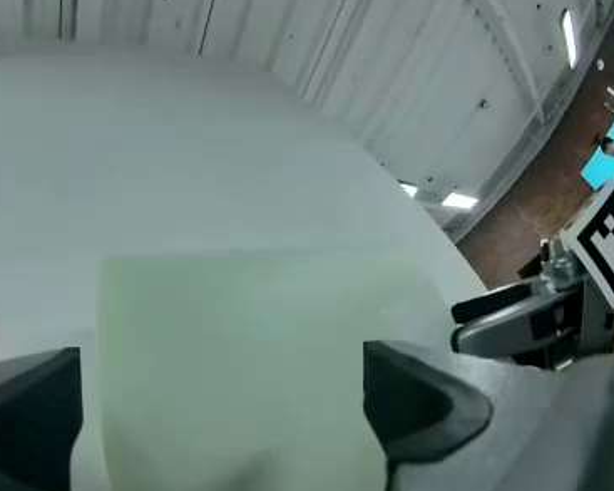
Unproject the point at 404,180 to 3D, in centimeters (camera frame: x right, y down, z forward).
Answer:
(132.4, -84.9, 341.1)

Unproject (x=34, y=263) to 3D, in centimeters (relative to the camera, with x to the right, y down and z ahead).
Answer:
(-29.2, 2.7, 17.3)

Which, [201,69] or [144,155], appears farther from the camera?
[201,69]

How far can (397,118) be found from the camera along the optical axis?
2.429 meters

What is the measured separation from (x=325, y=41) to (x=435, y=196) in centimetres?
345.8

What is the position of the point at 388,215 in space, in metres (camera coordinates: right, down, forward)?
(0.201, -0.071, 0.631)

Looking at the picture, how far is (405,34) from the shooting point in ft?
5.727

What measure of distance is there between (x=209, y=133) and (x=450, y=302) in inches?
24.80

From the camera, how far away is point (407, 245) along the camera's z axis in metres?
0.570

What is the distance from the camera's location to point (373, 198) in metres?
0.660

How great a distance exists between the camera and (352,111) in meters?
2.107

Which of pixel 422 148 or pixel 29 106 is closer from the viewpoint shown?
pixel 29 106

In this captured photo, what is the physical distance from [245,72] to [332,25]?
84.5 centimetres

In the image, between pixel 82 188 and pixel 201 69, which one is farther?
pixel 201 69

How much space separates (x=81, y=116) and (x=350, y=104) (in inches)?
82.83

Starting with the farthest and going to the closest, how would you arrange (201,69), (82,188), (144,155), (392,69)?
1. (392,69)
2. (201,69)
3. (144,155)
4. (82,188)

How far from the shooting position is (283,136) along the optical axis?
0.684 meters

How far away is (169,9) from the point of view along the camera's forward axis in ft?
2.935

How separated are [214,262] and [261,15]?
5.483 ft

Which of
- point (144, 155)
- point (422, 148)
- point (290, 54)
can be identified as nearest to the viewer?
point (144, 155)

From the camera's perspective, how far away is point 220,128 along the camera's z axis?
1.828 feet

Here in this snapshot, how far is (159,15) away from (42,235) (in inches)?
58.42

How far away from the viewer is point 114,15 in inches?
29.58
